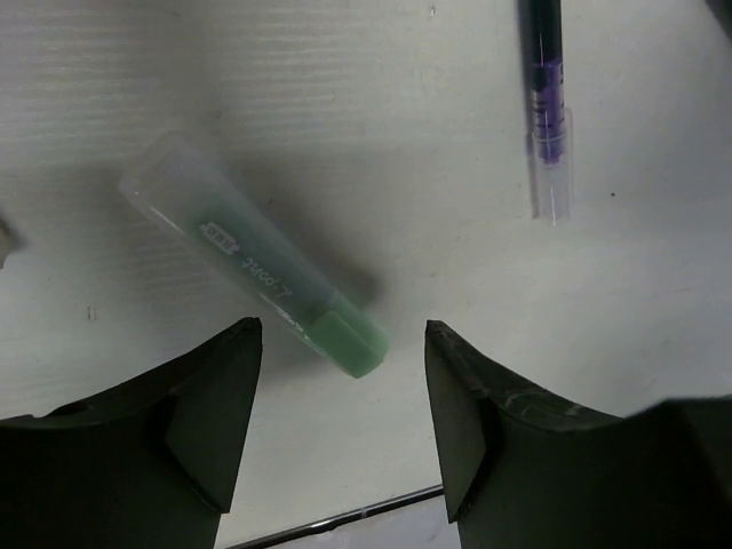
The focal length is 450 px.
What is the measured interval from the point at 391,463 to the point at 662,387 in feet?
0.751

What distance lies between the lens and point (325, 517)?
0.292m

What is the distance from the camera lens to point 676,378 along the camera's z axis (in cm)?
34.2

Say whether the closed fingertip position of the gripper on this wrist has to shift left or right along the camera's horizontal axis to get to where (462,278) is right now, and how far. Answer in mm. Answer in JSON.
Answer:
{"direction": "right", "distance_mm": 50}

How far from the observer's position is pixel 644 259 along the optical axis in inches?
8.96

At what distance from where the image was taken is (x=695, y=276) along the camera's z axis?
0.256 meters

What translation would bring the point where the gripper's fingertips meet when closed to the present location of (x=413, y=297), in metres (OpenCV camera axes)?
(0.029, -0.009, 0.040)

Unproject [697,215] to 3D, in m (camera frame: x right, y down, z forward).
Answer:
(0.168, -0.031, 0.219)

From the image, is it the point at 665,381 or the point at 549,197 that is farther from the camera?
the point at 665,381

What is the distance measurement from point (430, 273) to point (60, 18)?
0.139 m

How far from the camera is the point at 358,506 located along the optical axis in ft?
0.978

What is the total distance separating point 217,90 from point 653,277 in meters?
0.238

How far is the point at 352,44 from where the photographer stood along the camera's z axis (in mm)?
119

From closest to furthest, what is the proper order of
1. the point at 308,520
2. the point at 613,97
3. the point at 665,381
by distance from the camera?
the point at 613,97
the point at 308,520
the point at 665,381

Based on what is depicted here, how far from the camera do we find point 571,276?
8.51 inches

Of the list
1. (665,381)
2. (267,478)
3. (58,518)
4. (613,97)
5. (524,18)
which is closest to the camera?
(58,518)

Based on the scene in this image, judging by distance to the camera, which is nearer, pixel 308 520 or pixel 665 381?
pixel 308 520

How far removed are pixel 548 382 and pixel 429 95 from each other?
0.209 metres

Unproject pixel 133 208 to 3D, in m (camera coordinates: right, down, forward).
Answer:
(-0.064, -0.020, 0.128)

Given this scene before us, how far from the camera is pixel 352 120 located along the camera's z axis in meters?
0.133

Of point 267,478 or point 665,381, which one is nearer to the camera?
point 267,478

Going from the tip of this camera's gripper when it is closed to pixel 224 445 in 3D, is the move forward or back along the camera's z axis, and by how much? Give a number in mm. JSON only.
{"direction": "back", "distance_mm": 38}

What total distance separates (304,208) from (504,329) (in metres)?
0.130

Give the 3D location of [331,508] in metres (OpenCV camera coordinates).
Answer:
(-0.017, 0.147, 0.286)

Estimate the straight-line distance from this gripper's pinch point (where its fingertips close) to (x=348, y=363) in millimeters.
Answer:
29

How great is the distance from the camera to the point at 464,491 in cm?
9.2

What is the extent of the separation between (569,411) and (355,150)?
96mm
